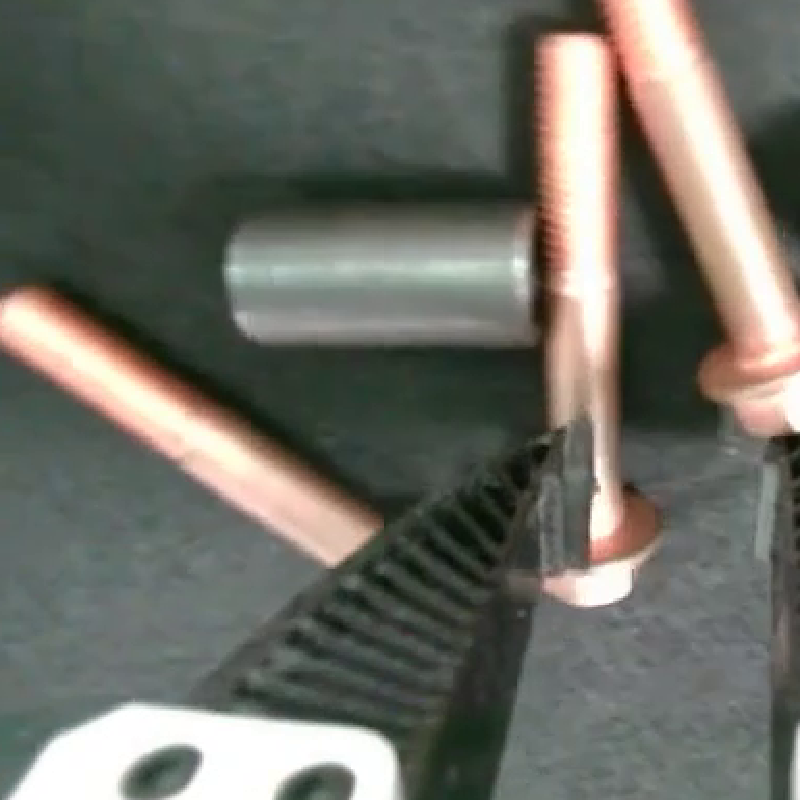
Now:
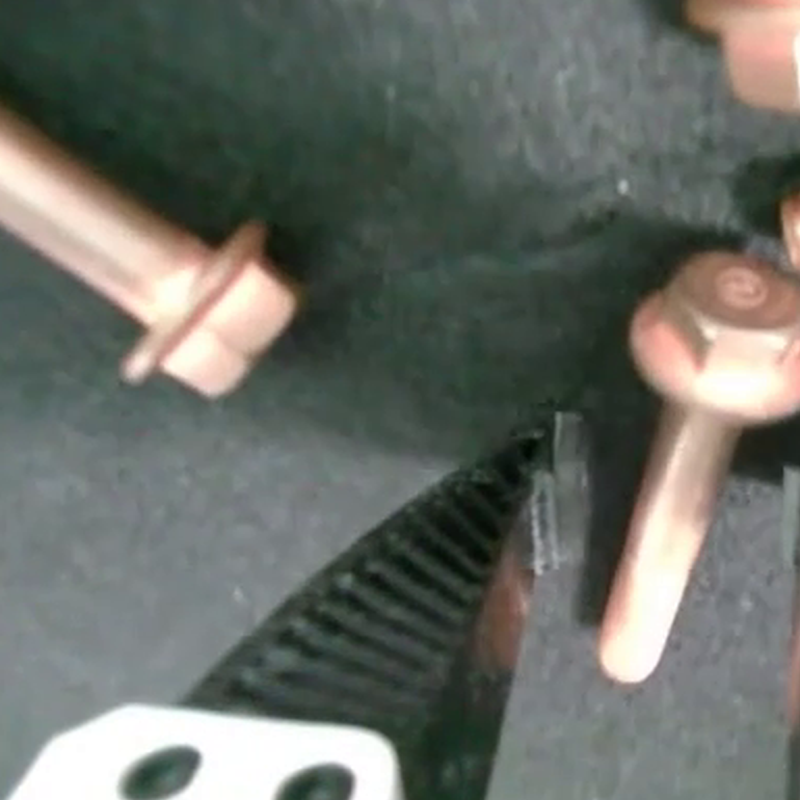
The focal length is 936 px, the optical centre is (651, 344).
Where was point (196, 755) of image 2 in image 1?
on the gripper
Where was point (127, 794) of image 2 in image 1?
on the gripper
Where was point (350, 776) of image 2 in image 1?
on the gripper
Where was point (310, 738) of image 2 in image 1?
on the gripper
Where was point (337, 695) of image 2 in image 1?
on the gripper
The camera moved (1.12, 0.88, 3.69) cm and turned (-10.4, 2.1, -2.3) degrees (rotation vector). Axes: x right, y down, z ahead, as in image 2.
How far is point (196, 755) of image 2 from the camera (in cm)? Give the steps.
Match in image 1: it moves with the camera, so can't triangulate
Estimated depth: about 7.0 cm
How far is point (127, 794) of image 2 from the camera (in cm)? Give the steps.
Match in image 1: it moves with the camera, so can't triangulate
Estimated depth: about 6.7 cm
